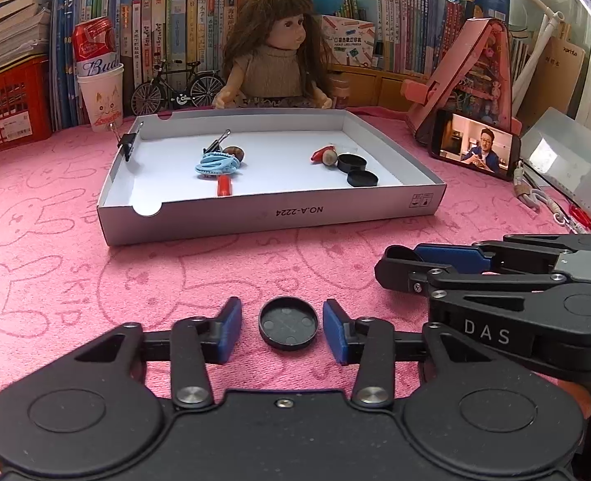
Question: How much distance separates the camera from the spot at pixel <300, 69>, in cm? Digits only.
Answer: 43

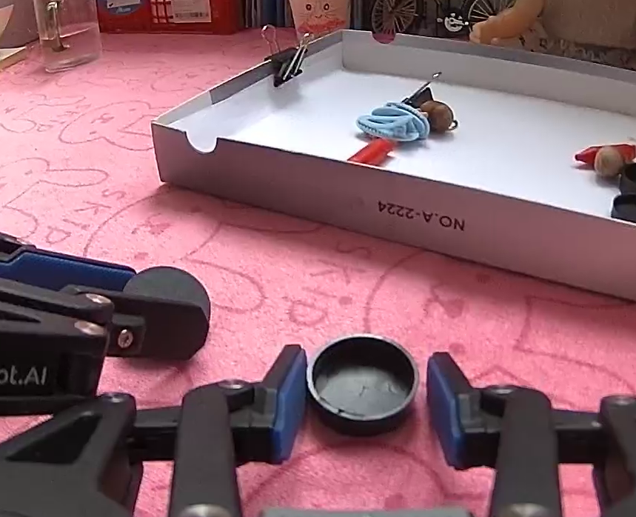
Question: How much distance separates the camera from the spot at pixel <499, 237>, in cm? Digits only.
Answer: 21

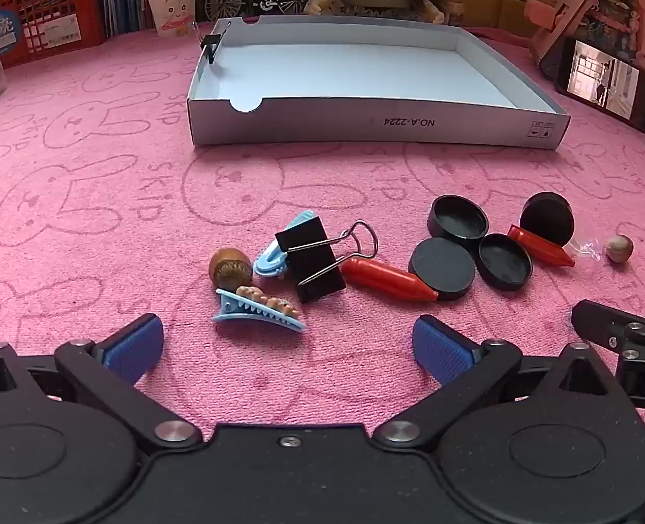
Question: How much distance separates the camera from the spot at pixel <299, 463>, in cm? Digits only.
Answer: 6

